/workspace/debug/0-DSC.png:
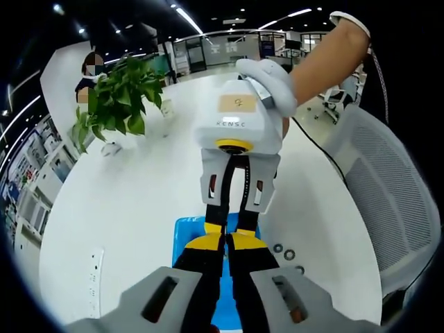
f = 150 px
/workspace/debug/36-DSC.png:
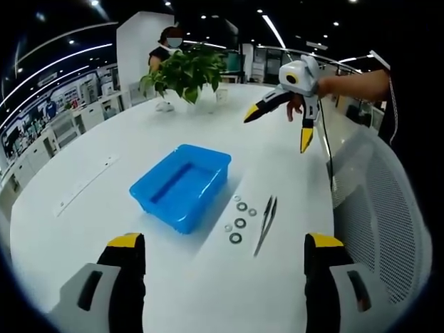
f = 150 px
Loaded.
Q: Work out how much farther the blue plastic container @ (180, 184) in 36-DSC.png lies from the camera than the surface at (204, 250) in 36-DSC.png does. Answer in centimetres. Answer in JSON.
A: {"answer_cm": 11}
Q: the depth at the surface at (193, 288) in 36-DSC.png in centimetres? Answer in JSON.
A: {"answer_cm": 15}
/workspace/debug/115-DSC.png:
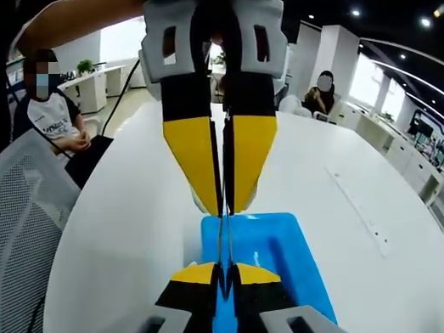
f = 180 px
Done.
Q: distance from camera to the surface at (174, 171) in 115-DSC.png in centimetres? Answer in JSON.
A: {"answer_cm": 35}
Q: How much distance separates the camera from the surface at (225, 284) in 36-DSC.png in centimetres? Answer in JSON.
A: {"answer_cm": 15}
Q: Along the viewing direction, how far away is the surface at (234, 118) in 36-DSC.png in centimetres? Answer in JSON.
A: {"answer_cm": 61}
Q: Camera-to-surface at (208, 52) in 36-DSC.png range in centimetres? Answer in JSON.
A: {"answer_cm": 52}
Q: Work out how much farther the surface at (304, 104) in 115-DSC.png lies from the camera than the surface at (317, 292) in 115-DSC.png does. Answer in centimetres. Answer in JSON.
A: {"answer_cm": 195}
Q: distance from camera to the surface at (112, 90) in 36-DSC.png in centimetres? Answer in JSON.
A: {"answer_cm": 246}
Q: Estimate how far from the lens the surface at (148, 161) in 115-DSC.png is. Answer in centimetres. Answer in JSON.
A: {"answer_cm": 36}
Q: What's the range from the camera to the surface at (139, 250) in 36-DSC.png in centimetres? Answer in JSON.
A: {"answer_cm": 8}
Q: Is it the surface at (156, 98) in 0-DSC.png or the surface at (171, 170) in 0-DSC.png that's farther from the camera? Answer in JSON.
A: {"answer": "surface at (156, 98) in 0-DSC.png"}
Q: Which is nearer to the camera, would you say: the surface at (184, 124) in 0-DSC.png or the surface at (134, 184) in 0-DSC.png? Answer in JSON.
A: {"answer": "surface at (134, 184) in 0-DSC.png"}
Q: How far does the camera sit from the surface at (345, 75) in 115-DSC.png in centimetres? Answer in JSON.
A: {"answer_cm": 321}
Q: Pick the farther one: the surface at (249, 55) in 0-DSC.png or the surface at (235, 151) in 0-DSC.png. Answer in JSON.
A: {"answer": "surface at (249, 55) in 0-DSC.png"}
